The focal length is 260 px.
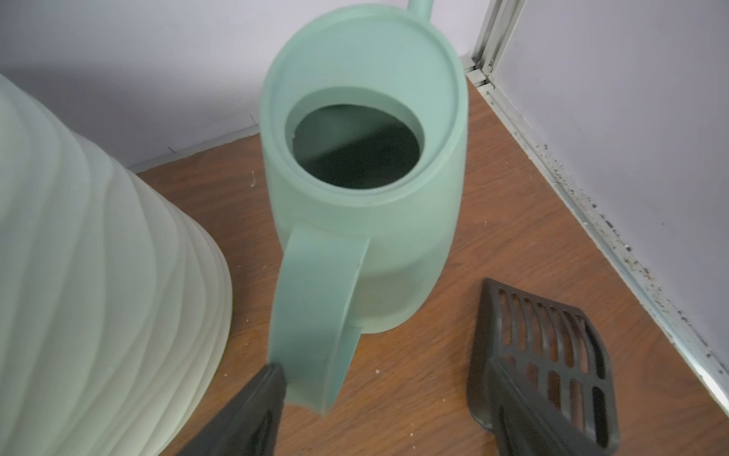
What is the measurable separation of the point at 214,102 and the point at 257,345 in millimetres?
226

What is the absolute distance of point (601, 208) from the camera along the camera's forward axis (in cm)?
30.1

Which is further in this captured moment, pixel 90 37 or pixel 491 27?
pixel 491 27

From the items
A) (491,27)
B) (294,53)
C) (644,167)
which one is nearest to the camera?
(294,53)

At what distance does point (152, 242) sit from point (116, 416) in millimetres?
77

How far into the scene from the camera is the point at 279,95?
3.36 inches

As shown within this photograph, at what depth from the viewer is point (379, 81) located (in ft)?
0.282

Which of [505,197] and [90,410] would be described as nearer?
[90,410]

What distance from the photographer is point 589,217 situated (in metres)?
0.284

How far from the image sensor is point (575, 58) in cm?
27.4

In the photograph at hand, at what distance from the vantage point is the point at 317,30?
0.090 m

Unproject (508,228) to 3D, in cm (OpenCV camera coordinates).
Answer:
(13.4, -0.1, 25.4)

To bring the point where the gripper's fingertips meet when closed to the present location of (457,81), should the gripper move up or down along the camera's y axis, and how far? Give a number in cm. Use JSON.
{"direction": "up", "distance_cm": 9.5}

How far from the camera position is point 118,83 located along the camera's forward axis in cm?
21.3

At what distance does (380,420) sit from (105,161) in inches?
9.04

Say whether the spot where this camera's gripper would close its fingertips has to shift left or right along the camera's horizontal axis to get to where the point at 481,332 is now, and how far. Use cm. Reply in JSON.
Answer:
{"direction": "right", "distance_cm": 8.5}

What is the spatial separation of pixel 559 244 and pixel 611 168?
0.115m

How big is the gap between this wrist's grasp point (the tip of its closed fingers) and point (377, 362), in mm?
128

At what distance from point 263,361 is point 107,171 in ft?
0.531

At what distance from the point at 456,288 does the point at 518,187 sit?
0.415 feet

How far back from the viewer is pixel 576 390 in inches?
6.86

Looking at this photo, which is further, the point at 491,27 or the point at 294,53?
the point at 491,27

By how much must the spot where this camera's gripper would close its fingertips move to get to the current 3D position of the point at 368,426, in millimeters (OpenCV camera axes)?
(-5, 90, 101)

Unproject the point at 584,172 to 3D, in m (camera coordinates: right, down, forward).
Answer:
(0.253, -0.064, 0.307)

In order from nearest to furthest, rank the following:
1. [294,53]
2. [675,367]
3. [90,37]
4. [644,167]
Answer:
1. [294,53]
2. [90,37]
3. [675,367]
4. [644,167]

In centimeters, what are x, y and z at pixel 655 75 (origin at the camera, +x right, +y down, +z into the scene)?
(24.7, -12.6, 22.3)

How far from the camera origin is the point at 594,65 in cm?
26.1
